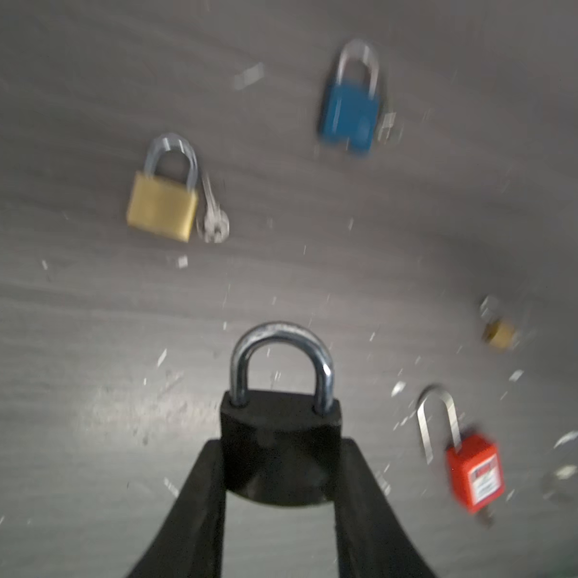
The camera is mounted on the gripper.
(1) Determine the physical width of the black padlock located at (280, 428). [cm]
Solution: 3.2
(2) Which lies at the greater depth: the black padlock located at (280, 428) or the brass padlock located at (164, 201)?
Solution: brass padlock
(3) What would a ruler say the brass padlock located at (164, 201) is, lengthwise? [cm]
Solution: 5.7
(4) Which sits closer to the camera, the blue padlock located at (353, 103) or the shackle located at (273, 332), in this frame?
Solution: shackle
